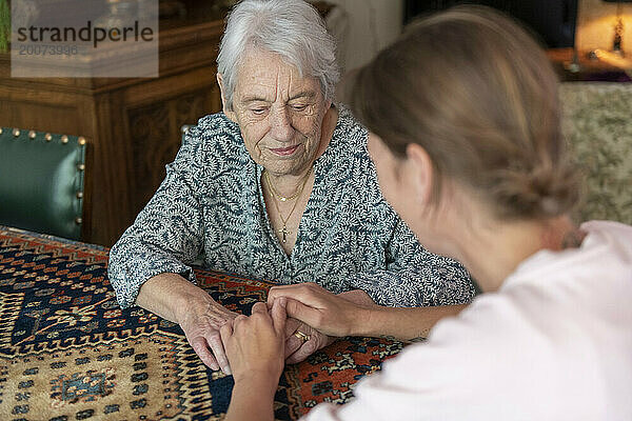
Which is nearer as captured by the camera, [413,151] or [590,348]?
[590,348]

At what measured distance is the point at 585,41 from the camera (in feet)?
15.9

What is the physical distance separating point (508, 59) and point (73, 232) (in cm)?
158

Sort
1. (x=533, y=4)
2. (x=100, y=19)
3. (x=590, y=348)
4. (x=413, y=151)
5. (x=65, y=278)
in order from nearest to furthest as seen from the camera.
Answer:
1. (x=590, y=348)
2. (x=413, y=151)
3. (x=65, y=278)
4. (x=100, y=19)
5. (x=533, y=4)

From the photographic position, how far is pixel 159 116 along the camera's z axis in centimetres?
350

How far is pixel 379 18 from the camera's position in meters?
5.12

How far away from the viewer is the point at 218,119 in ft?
6.70

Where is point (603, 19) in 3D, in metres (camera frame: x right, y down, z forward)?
(1.75, -1.17, 4.79)

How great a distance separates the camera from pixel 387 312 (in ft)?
4.97

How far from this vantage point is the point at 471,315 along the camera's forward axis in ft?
3.07

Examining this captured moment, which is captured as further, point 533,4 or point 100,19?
point 533,4

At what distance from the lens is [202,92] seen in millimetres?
3717

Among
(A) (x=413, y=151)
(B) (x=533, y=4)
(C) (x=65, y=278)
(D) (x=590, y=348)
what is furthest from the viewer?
(B) (x=533, y=4)

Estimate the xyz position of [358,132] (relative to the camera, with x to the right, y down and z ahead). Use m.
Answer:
(0.11, -0.20, 1.95)

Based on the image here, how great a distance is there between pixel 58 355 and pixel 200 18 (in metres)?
2.60

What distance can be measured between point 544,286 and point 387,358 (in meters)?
0.56

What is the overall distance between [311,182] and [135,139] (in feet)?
5.33

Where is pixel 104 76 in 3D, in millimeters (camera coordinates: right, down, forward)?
(-843, -536, 3129)

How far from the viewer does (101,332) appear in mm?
1528

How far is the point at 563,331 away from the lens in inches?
34.5

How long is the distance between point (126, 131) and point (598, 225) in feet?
8.26

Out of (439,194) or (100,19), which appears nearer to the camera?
(439,194)

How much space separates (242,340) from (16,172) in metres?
1.20
